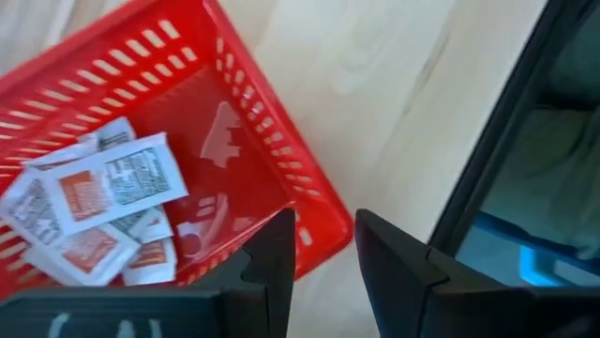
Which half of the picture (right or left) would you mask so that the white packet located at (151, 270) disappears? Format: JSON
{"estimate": "left"}

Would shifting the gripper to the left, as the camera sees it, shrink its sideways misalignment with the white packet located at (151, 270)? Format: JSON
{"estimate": "yes"}

